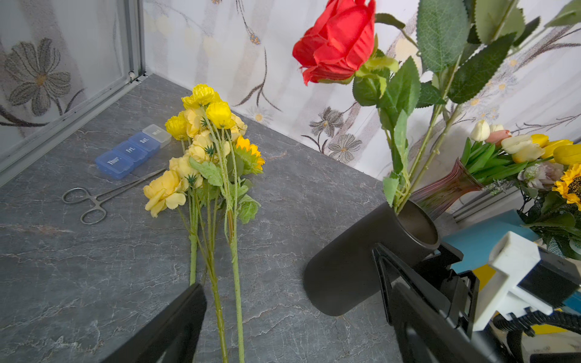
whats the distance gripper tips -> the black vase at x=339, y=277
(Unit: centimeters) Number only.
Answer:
21.1
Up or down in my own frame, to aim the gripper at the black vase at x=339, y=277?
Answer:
down
